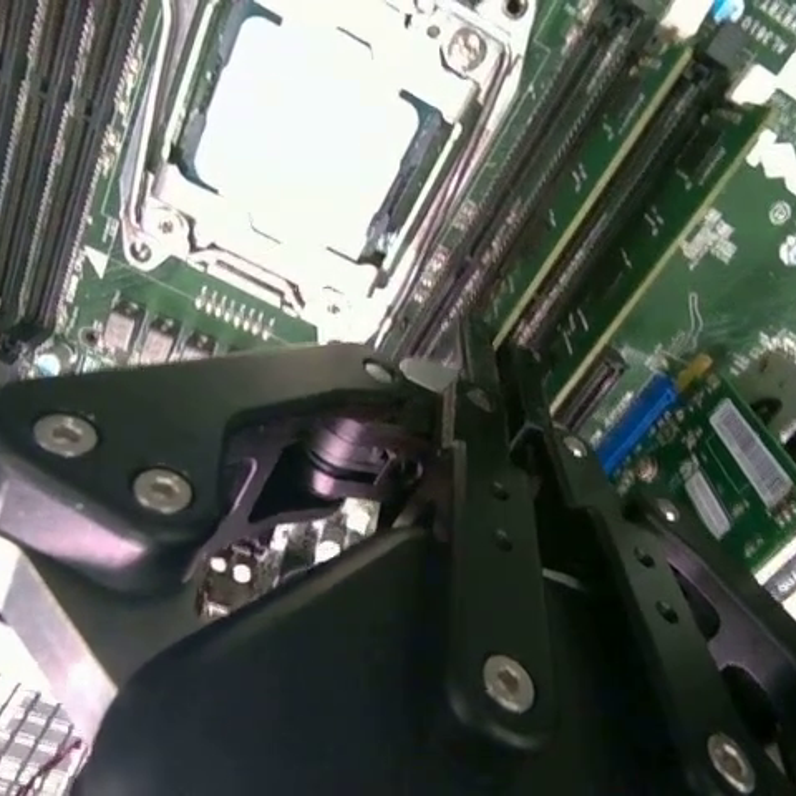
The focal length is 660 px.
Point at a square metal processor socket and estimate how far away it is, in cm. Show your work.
Position in the image: (324, 136)
Opposite edges: (154, 69), (461, 190)
Size in the image = √((461 - 154)² + (190 - 69)²) = 330 px
Actual size ≈ 7.5 cm
Distance = focal length · actual size / size in the image = 660 · 7.5 / 330 = 15.0 cm
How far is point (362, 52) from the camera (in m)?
0.141
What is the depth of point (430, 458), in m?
0.117
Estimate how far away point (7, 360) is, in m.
0.170
